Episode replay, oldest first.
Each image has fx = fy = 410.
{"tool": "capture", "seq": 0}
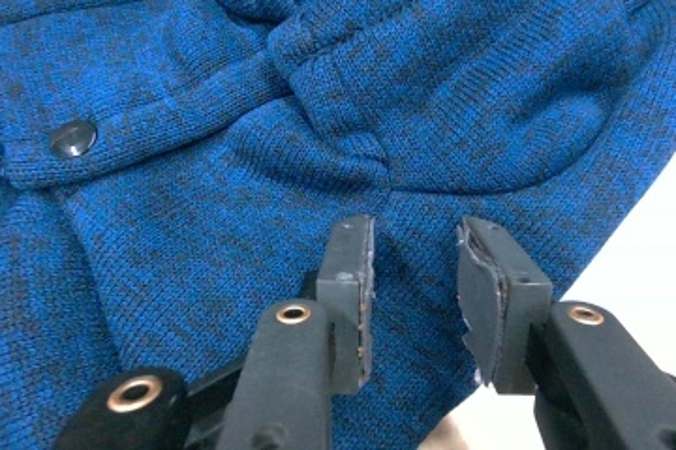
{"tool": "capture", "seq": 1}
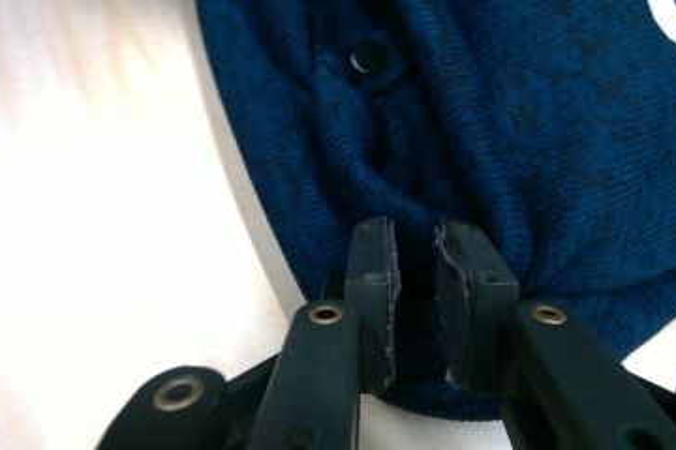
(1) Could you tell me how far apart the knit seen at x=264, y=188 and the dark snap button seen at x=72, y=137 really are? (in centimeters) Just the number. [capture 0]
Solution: 4.8
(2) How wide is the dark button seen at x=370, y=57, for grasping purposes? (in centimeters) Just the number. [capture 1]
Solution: 1.1
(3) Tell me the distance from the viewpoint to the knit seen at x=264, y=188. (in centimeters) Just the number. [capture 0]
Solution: 10.0
